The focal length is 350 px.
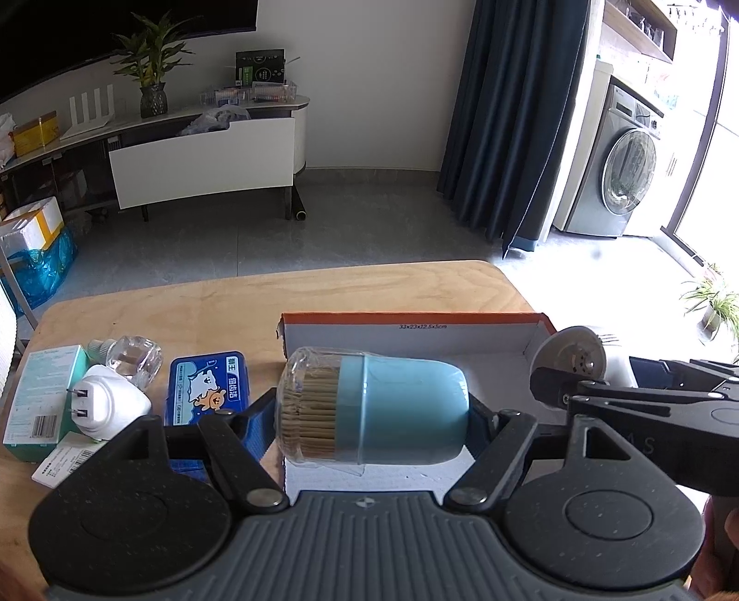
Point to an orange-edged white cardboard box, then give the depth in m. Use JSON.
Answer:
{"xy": [416, 331], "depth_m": 0.273}

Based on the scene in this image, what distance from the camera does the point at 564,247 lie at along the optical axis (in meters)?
1.398

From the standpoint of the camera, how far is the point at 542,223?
1.151 m

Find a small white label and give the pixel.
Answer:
(60, 463)

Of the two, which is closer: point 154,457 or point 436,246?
point 154,457

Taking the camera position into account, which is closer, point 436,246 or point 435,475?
point 435,475

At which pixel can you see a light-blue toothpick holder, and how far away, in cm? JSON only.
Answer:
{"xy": [402, 409], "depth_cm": 11.1}

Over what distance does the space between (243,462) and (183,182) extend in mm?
1085

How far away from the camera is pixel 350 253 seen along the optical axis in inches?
44.09

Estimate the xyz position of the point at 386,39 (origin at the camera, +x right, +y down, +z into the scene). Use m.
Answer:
(0.078, -1.139, 1.081)

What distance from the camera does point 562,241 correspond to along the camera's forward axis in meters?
1.432

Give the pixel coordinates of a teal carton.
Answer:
[42,398]

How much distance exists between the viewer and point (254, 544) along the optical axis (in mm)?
46

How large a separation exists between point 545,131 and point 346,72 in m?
0.820

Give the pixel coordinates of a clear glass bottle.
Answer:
(134, 361)

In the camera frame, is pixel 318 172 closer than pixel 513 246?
No

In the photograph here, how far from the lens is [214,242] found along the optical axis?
1.094 metres

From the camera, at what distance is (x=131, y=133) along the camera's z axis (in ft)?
2.683

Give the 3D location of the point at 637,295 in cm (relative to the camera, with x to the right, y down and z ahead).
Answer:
(124.6, -9.8, 123.5)

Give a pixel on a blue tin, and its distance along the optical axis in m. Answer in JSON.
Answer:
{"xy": [208, 389], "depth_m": 0.211}

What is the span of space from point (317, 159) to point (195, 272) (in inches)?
31.14

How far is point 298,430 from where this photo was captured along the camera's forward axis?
0.111 meters

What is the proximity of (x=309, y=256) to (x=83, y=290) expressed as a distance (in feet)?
2.580
